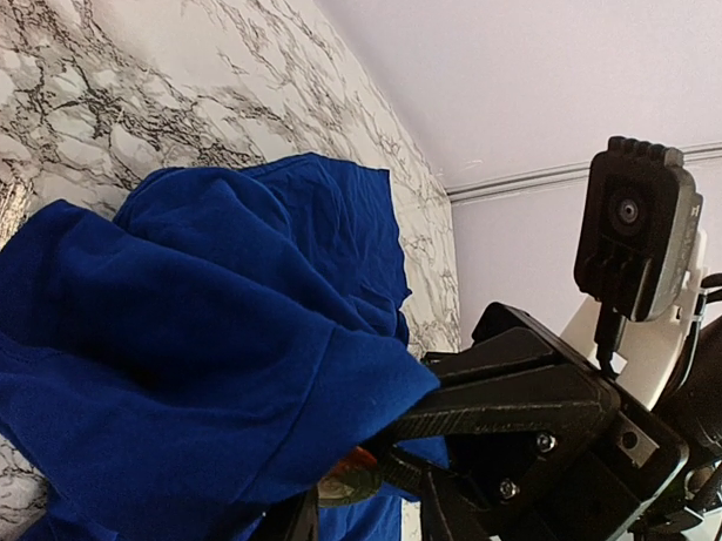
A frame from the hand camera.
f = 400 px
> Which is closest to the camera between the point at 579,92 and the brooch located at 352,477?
brooch located at 352,477
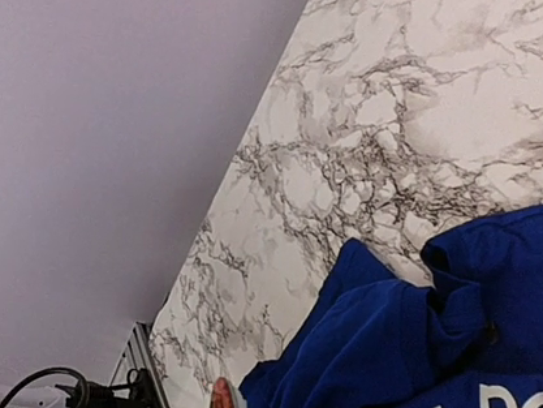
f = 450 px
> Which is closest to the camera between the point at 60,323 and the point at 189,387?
point at 189,387
